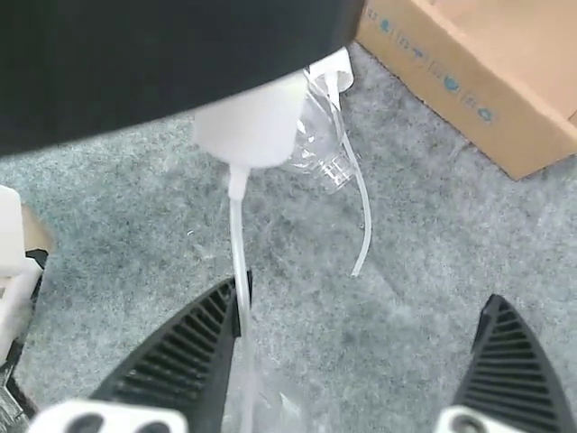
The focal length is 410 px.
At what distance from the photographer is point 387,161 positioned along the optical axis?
226 millimetres

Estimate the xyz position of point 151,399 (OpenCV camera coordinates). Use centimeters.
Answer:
(-2.9, 3.6, 8.1)

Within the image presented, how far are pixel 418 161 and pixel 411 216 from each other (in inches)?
1.27

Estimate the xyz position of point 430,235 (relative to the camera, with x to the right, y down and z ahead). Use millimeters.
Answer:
(71, 10, 217)

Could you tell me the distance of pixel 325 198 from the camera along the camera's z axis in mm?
220

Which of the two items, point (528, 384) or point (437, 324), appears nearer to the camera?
point (528, 384)

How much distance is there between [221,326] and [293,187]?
12.5 cm

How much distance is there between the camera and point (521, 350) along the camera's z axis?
0.327 feet

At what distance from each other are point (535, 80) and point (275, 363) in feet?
0.730

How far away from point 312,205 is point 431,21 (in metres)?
0.103

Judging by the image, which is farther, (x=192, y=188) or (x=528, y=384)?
(x=192, y=188)

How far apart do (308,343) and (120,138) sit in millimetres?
151

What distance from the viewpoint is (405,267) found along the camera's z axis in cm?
21.2

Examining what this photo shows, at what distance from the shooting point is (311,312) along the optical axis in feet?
0.676

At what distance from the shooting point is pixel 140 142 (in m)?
0.227

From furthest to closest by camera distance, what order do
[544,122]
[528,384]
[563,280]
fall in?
1. [563,280]
2. [544,122]
3. [528,384]

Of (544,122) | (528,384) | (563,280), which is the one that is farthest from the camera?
(563,280)

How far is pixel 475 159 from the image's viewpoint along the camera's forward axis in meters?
0.228

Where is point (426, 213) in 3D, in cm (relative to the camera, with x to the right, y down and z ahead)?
(7.0, -0.2, 22.0)

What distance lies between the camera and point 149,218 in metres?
0.217

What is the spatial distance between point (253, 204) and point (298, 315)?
0.063m

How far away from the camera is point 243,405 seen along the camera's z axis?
19.6cm

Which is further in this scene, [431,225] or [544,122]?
[431,225]
